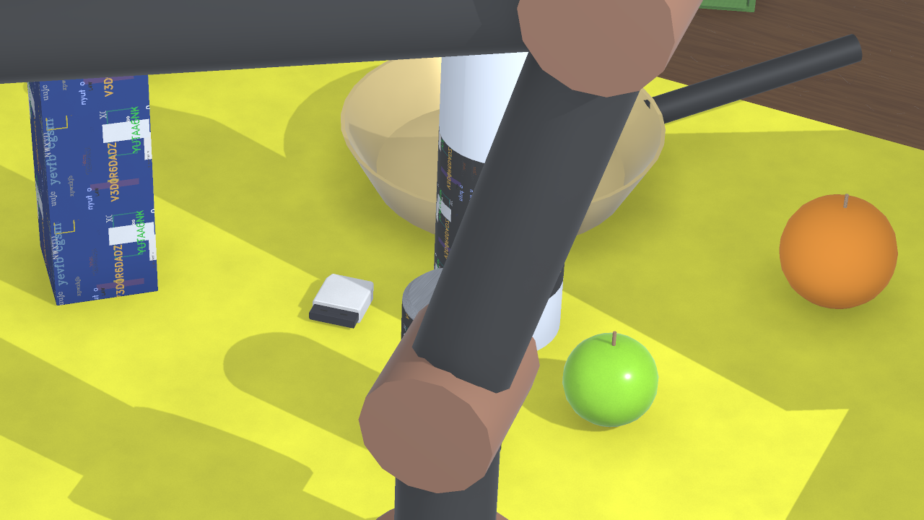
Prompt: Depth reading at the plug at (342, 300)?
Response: 5.5ft.

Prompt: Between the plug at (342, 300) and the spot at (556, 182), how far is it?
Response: 1.5ft.

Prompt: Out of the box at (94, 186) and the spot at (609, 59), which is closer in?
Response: The spot at (609, 59).

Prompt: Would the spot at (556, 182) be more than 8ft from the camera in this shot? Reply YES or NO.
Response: NO.

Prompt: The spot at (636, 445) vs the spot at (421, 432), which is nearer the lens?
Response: The spot at (421, 432).

